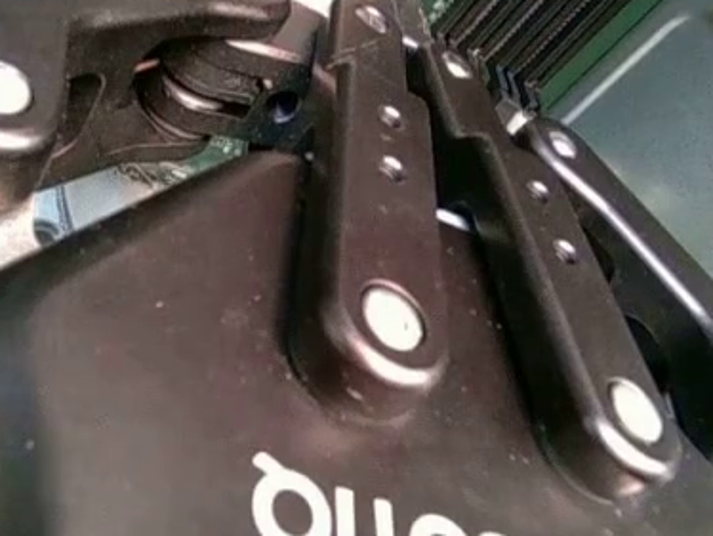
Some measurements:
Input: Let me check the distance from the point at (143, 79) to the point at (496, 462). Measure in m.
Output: approximately 0.067 m
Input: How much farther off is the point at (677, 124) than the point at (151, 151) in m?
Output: approximately 0.084 m
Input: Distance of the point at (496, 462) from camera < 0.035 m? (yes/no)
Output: no
